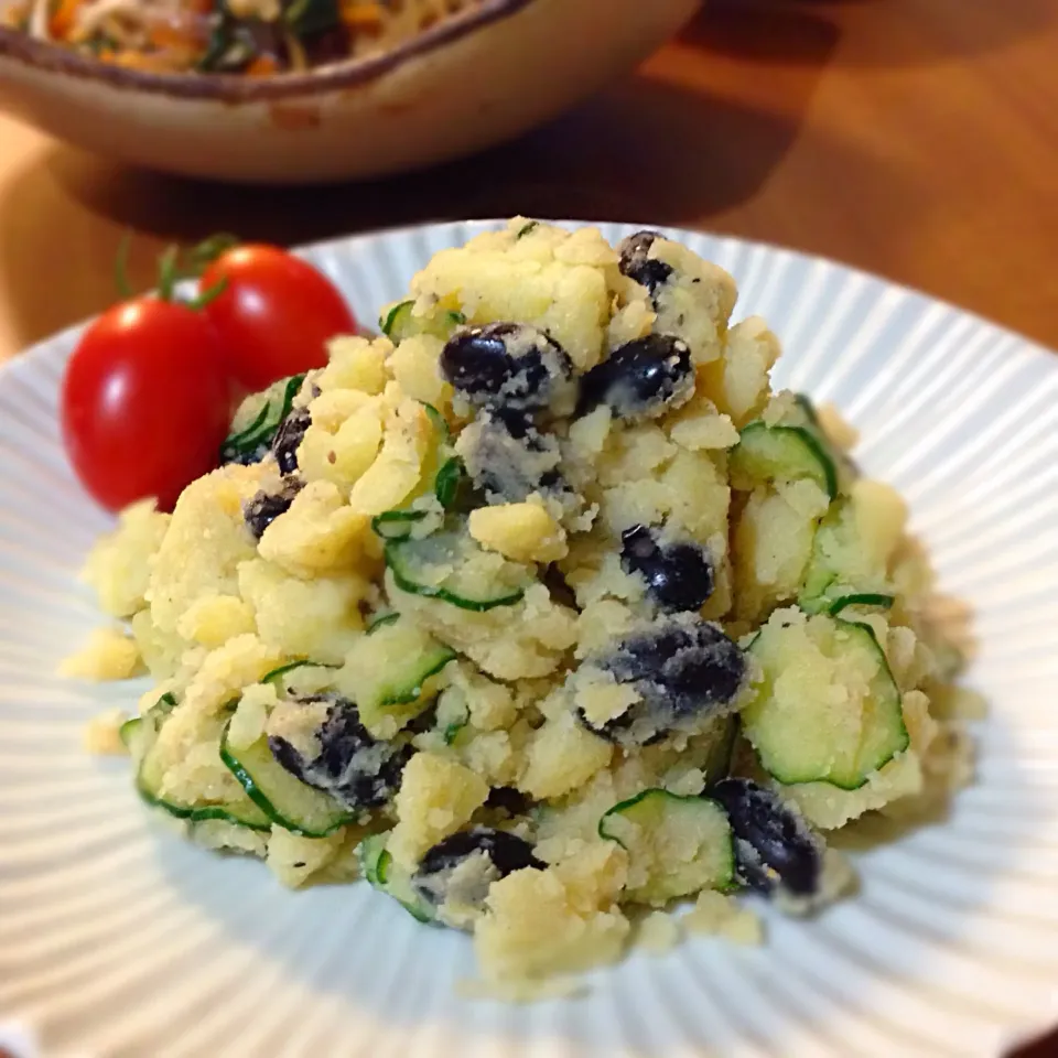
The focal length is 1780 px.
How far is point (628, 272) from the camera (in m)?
0.251
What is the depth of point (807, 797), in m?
0.239
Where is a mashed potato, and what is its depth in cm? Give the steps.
Pixel: (532, 616)
Edge pixels: (103, 603), (949, 649)
Size in the image = sqrt((949 - 103)^2 + (649 - 603)^2) = 847 px
Actual size ≈ 11.5 cm
Distance = focal length * actual size / size in the image = 1780 * 11.5 / 847 = 24.2 cm
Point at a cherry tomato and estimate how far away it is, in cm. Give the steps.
Pixel: (146, 401)
Edge pixels: (123, 505), (163, 302)
Size in the image = sqrt((163 - 123)^2 + (505 - 302)^2) = 207 px
Actual size ≈ 3.7 cm
Distance = focal length * actual size / size in the image = 1780 * 3.7 / 207 = 31.8 cm
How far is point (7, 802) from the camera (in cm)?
25.1
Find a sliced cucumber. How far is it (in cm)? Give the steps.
Pixel: (822, 702)
Edge pixels: (796, 621), (851, 788)
Size in the image = sqrt((851 - 796)^2 + (788 - 621)^2) = 176 px
Actual size ≈ 2.4 cm
Distance = focal length * actual size / size in the image = 1780 * 2.4 / 176 = 24.3 cm
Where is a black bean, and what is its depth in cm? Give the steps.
Pixel: (671, 680)
Edge pixels: (596, 733), (731, 640)
Size in the image = sqrt((731 - 596)^2 + (733 - 640)^2) = 164 px
Actual size ≈ 2.2 cm
Distance = focal length * actual size / size in the image = 1780 * 2.2 / 164 = 23.9 cm
